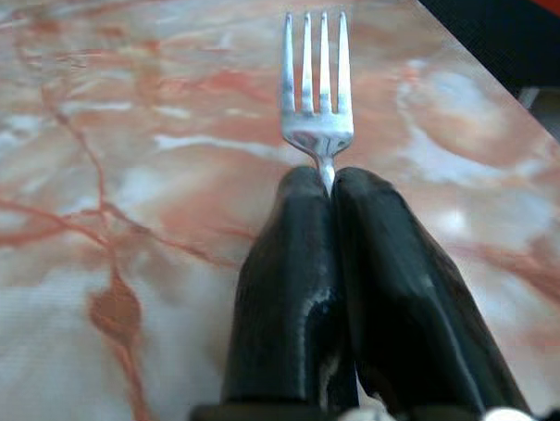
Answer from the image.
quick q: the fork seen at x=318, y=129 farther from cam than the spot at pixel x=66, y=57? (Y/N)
N.
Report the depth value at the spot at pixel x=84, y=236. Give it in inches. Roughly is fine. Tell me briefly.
Around 5in.
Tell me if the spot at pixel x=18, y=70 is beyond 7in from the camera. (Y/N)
Y.
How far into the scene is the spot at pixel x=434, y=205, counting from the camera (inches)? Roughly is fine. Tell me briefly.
5in from the camera.
